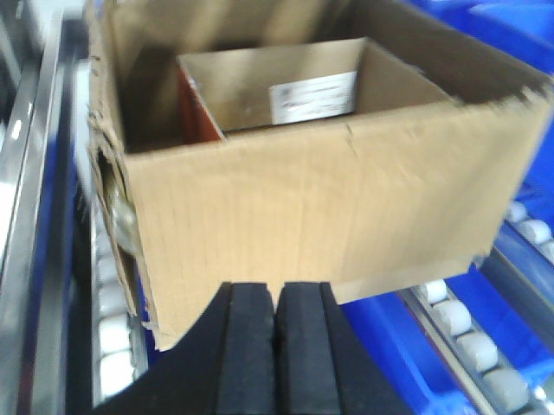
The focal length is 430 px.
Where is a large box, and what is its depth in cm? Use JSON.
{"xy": [329, 207], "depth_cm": 29.7}
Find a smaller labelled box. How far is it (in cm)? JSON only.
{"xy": [286, 86], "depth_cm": 46.8}
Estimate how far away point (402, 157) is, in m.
0.28
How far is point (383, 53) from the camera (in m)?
0.46
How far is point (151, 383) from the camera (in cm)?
7.1
